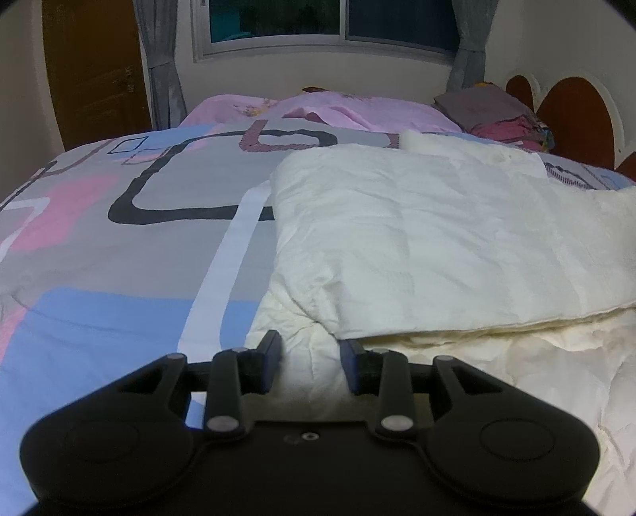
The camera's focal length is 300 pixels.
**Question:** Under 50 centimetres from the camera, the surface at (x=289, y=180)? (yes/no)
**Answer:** Yes.

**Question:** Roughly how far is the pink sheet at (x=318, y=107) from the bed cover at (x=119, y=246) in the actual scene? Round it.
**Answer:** 43 centimetres.

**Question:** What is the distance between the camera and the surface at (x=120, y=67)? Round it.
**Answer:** 121 centimetres.

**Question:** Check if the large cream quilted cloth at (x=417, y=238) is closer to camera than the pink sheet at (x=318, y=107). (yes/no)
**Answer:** Yes.

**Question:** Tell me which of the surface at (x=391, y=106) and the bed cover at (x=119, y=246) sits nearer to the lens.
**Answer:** The bed cover at (x=119, y=246).

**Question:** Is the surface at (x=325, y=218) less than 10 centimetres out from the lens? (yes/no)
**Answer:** No.

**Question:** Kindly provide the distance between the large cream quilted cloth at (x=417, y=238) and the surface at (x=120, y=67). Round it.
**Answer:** 207 centimetres.

